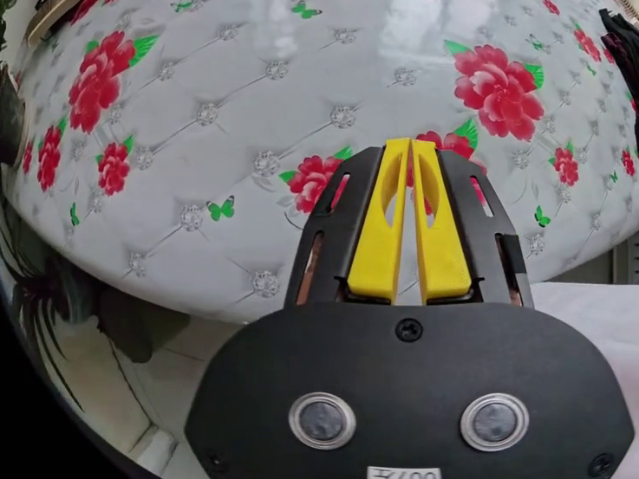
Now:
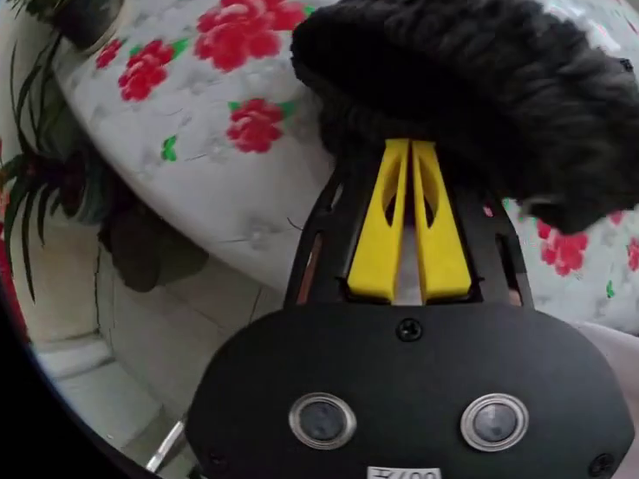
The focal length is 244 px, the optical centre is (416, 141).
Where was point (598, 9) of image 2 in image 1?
out of view
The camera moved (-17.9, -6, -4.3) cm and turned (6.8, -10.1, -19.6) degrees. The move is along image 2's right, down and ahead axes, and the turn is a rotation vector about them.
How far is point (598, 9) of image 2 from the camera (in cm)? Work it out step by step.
In image 1: out of view, so can't triangulate
Estimated depth ≈ 87.2 cm
